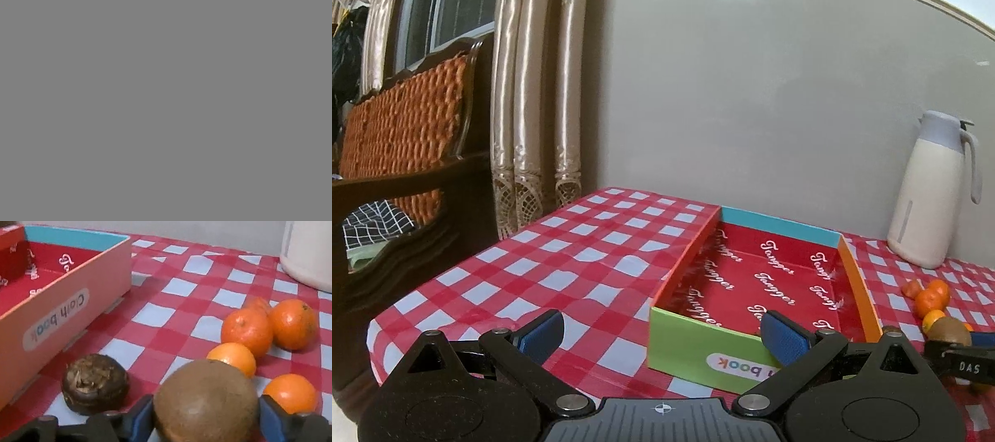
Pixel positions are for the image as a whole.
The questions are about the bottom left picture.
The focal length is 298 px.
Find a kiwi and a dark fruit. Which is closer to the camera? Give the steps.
Kiwi: at (205, 411), depth ≈ 11.9 cm
Dark fruit: at (95, 389), depth ≈ 15.7 cm
Compare the depths: 11.9 < 15.7
Closer: kiwi
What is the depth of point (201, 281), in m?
0.334
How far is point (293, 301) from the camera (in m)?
0.233
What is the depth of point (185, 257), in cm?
37.7
